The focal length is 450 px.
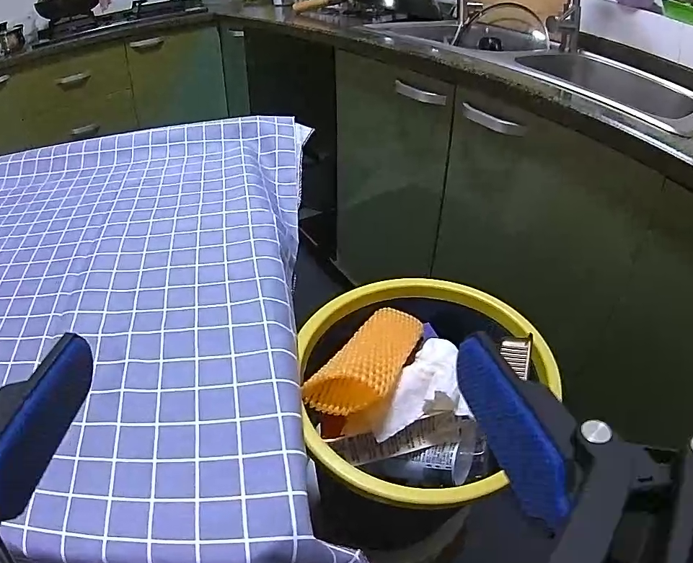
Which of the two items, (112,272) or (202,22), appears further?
(202,22)

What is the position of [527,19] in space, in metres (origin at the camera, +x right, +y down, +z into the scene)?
(0.517, -0.662, 0.962)

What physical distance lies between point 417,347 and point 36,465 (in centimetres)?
34.8

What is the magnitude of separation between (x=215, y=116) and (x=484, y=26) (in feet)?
3.935

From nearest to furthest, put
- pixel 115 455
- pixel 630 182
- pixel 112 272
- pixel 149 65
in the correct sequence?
1. pixel 115 455
2. pixel 112 272
3. pixel 630 182
4. pixel 149 65

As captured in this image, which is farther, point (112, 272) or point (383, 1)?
point (383, 1)

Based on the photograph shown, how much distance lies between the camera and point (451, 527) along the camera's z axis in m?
0.483

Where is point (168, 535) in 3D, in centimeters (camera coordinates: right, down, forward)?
(-8.9, 14.4, 20.1)

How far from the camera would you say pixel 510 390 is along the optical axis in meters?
0.095

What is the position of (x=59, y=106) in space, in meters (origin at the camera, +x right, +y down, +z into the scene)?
(-1.102, -0.659, 1.352)

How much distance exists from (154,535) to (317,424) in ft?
0.577

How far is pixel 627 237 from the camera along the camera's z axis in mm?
538

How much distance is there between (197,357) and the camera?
0.304m

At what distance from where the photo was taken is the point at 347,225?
1265mm

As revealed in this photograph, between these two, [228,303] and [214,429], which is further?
[228,303]

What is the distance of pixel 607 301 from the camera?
23.76 inches

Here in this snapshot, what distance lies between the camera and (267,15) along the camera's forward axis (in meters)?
1.275

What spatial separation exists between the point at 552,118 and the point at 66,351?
658mm

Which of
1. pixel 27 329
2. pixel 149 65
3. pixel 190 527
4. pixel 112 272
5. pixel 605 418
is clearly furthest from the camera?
pixel 149 65

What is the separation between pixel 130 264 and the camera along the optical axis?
37.8 cm

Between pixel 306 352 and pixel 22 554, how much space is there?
10.73 inches

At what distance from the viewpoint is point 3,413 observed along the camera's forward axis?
0.223 ft

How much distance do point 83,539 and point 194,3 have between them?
87.78 inches
